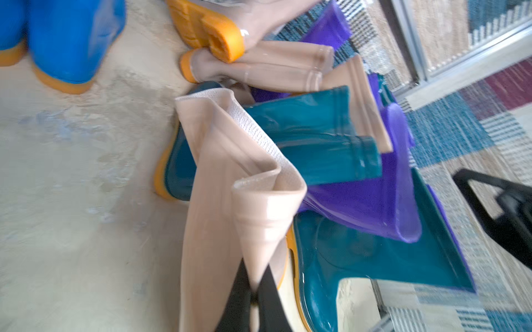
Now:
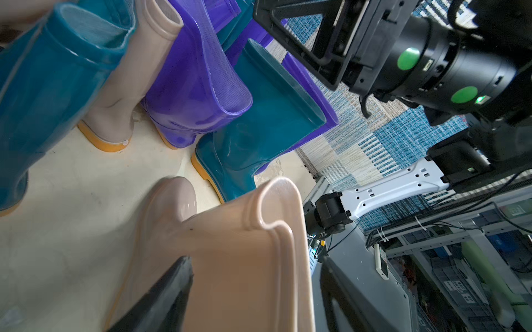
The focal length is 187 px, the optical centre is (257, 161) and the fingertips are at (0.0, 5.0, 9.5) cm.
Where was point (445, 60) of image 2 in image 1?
out of view
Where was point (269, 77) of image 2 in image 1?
[422, 209]
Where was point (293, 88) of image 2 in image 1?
[448, 233]
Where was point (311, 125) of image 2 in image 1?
[453, 281]
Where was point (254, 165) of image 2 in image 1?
[352, 273]
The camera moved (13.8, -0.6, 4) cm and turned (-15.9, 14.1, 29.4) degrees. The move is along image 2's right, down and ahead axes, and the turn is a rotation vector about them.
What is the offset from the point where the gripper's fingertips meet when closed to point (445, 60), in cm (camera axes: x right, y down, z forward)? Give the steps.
Same point in image 1: out of view, so can't triangulate
Estimated depth ≈ 14.3 cm
Right of the camera ≈ 14.5 cm
Down from the camera ≈ -7.3 cm
Offset = (right, down, depth) - fingertips = (14.5, -7.3, 14.3) - (0.0, 5.0, 9.5) = (14.5, -12.3, 4.8) cm
Would the fingertips close on that exact spot? no
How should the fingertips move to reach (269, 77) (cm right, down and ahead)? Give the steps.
Same point in image 1: (422, 209)
Lens distortion: small
With the camera's turn undone = (422, 209) rotated by (15.9, -14.1, -29.4) degrees = (347, 91)
Parallax in x = 347 - 269 = 78 px
Pixels from centre = 347 - 257 = 90 px
Depth = (focal length · move right - pixels from centre · move ahead) / parallax = (187 · 13.8 - 90 · 4) / 78 = (2580.6 - 360) / 78 = 2220.6 / 78 = 28.5 cm
Right of the camera ≈ 1.9 cm
Down from the camera ≈ -12.0 cm
Offset = (right, down, depth) - fingertips = (1.9, -12.0, 28.5) - (0.0, 5.0, 9.5) = (1.9, -17.0, 19.0) cm
Would the fingertips close on that exact spot? no
